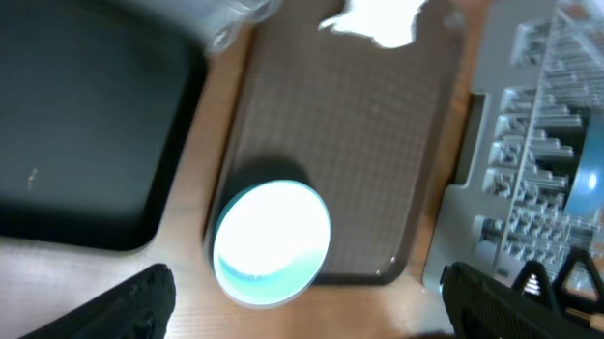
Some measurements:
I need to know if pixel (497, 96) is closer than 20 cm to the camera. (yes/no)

No

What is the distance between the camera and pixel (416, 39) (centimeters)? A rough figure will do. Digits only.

42

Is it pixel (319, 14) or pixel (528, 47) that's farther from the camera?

pixel (528, 47)

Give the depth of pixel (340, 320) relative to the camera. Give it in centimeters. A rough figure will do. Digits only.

42

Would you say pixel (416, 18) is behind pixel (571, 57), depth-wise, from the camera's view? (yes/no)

No

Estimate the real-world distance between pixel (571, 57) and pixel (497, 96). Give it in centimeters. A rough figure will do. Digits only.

24

